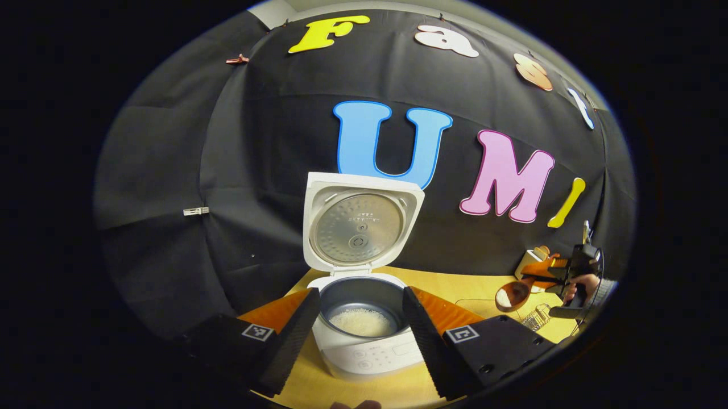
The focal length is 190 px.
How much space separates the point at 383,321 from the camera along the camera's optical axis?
36.7cm

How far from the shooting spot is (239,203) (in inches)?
22.27

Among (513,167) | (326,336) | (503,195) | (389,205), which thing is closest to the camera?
(326,336)

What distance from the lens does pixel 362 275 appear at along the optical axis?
42.6 cm

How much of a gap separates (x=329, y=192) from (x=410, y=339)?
32.3cm

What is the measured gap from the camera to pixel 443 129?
0.42 m

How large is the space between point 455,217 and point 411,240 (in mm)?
175

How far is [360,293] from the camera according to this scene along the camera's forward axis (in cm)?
41.4

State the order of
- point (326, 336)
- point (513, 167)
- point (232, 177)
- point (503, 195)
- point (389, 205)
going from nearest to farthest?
1. point (326, 336)
2. point (389, 205)
3. point (513, 167)
4. point (503, 195)
5. point (232, 177)

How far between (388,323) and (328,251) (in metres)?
0.26

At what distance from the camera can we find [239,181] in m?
0.55

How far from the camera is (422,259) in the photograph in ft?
2.11

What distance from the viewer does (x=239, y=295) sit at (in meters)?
0.59

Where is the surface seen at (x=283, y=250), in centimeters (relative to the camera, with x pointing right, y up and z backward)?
(-33.0, -19.5, -68.8)

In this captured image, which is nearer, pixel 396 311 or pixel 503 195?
pixel 396 311

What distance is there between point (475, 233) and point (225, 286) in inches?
40.23

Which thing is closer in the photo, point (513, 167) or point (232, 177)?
point (513, 167)

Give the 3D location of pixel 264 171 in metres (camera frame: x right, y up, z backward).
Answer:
(-0.343, 0.152, -0.557)

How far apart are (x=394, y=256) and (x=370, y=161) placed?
29.7cm

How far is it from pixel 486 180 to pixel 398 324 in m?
0.51

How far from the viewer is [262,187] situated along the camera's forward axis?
1.920 feet

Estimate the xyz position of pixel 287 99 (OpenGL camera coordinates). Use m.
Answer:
(-0.239, 0.398, -0.441)

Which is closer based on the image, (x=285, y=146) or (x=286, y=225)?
(x=285, y=146)
